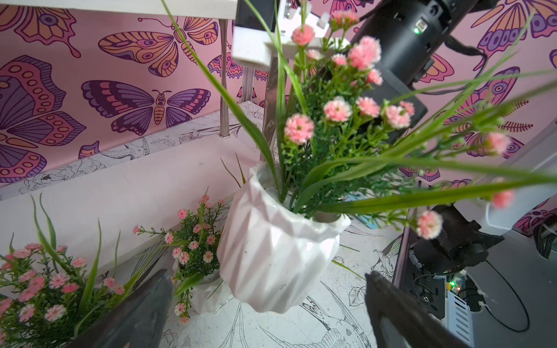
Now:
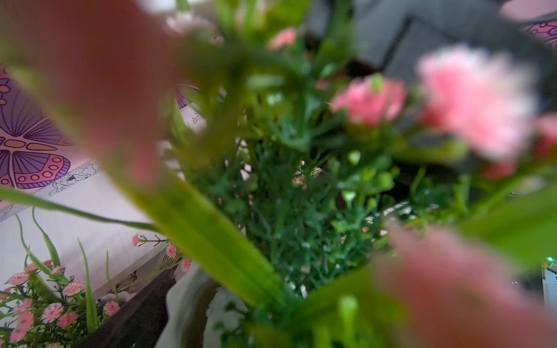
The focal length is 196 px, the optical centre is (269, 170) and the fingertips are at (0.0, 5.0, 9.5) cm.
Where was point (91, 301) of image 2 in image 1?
[95, 273]
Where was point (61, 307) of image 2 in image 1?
[66, 277]
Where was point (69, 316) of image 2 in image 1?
[71, 286]
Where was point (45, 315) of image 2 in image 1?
[52, 282]
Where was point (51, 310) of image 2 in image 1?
[58, 278]
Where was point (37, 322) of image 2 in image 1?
[45, 286]
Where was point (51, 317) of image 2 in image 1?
[57, 284]
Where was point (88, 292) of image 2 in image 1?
[94, 266]
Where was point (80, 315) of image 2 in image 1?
[81, 286]
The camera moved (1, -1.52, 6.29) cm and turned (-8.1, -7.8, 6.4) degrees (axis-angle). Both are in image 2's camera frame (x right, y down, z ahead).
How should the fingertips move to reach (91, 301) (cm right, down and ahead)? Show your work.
In image 1: (95, 273)
Lens distortion: small
Without the rotation = (95, 273) rotated by (8.1, 7.8, -6.4) degrees = (155, 246)
Parallax in x = 155 - 91 = 64 px
Pixels from centre = 155 - 269 = -114 px
Depth = (focal length * move right - pixels from centre * move ahead) / parallax = (196 * 1 - (-114) * 6.29) / 64 = (196 - (-717.06)) / 64 = 913.06 / 64 = 14.3 cm
Right of the camera ~ -13.0 cm
Down from the camera ~ 9.0 cm
From the fingertips = (right, down, depth) - fingertips = (-13.0, 9.0, 14.3) - (0.0, 5.0, 9.5) = (-13.0, 4.0, 4.8) cm
Between the fingers? no
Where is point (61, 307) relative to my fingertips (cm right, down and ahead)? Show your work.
In image 1: (66, 277)
Lens distortion: small
Without the rotation = (66, 277) rotated by (8.1, 7.8, -6.4) degrees = (134, 251)
Parallax in x = 134 - 61 = 73 px
Pixels from centre = 134 - 269 = -135 px
Depth = (focal length * move right - pixels from centre * move ahead) / parallax = (196 * 1 - (-135) * 6.29) / 73 = (196 - (-849.15)) / 73 = 1045.15 / 73 = 14.3 cm
Right of the camera ~ -15.2 cm
Down from the camera ~ 9.5 cm
From the fingertips = (right, down, depth) - fingertips = (-15.2, 9.5, 14.3) - (0.0, 5.0, 9.5) = (-15.2, 4.5, 4.8) cm
Between the fingers? no
